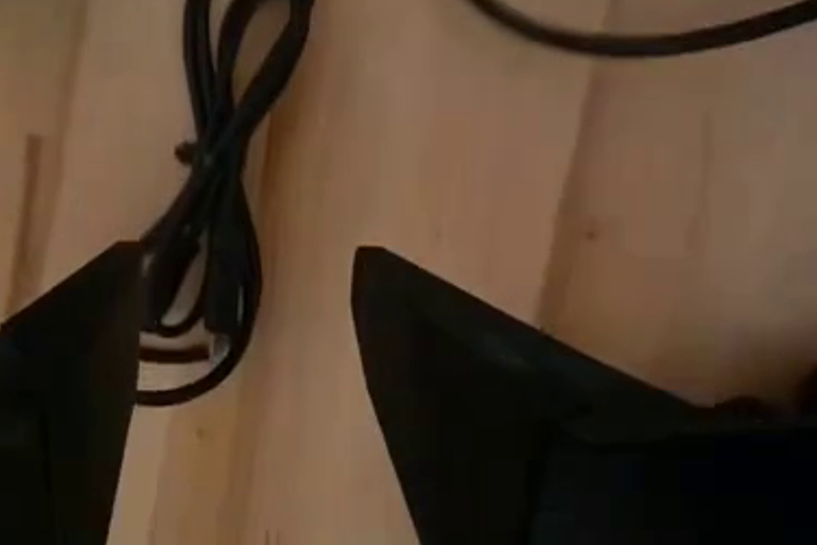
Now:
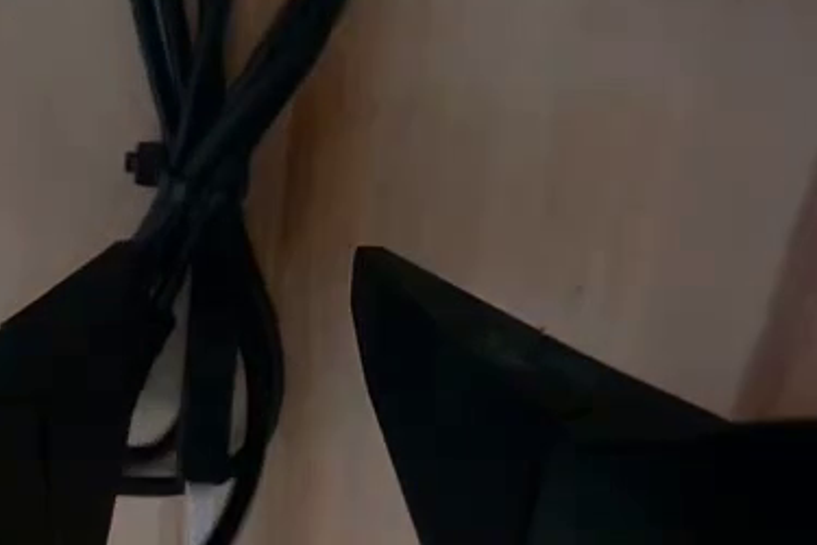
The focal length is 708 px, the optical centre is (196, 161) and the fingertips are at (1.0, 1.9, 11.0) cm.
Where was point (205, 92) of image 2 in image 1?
[222, 109]
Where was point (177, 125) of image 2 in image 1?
[206, 125]
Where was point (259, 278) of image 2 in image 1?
[250, 222]
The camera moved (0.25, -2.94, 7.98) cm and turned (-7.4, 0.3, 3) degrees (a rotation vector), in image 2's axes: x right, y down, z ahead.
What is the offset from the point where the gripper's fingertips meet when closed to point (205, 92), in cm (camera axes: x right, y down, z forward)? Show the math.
In image 1: (222, 109)
Lens distortion: small
With the camera's turn undone = (222, 109) rotated by (7.4, -0.3, -3) degrees = (213, 14)
Shift in y = 14 - 92 = -78 px
Pixels from centre = 14 - 161 = -147 px
Depth = (focal length · move down - pixels from centre · move ahead) / shift = (708 · (-2.94) - (-147) · 7.98) / (-78) = (-2081.52 - (-1173.06)) / (-78) = -908.46 / (-78) = 11.6 cm
Right of the camera = (x - centre x) · depth / focal length = (205 - 196) · 11.6 / 708 = 0.1 cm
Down from the camera = (y - centre y) · depth / focal length = (92 - 161) · 11.6 / 708 = -1.1 cm
From the fingertips = (right, down, depth) - fingertips = (0.1, -1.1, 11.6) - (1.0, 1.9, 11.0) = (-0.9, -3.0, 0.6) cm
Would closing now pinch that exact spot? no
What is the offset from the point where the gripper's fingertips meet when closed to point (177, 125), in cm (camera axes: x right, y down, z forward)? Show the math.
In image 1: (206, 125)
Lens distortion: small
With the camera's turn undone = (206, 125) rotated by (7.4, -0.3, -3) degrees = (198, 32)
Shift in y = 32 - 125 = -93 px
Pixels from centre = 32 - 161 = -129 px
Depth = (focal length · move down - pixels from centre · move ahead) / shift = (708 · (-2.94) - (-129) · 7.98) / (-93) = (-2081.52 - (-1029.42)) / (-93) = -1052.1 / (-93) = 11.3 cm
Right of the camera = (x - centre x) · depth / focal length = (177 - 196) · 11.3 / 708 = -0.3 cm
Down from the camera = (y - centre y) · depth / focal length = (125 - 161) · 11.3 / 708 = -0.6 cm
From the fingertips = (right, down, depth) - fingertips = (-0.3, -0.6, 11.3) - (1.0, 1.9, 11.0) = (-1.3, -2.5, 0.3) cm
Would closing now pinch that exact spot? no
